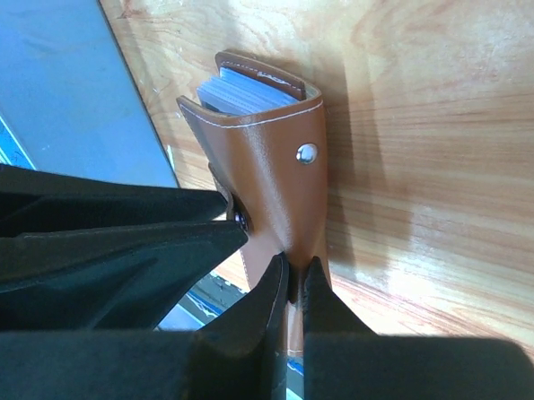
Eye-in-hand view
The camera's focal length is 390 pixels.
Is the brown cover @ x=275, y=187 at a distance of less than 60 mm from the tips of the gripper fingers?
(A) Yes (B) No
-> A
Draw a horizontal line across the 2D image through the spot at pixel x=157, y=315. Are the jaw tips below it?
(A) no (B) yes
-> A
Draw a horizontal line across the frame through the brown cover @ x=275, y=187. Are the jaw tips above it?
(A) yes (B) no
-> B
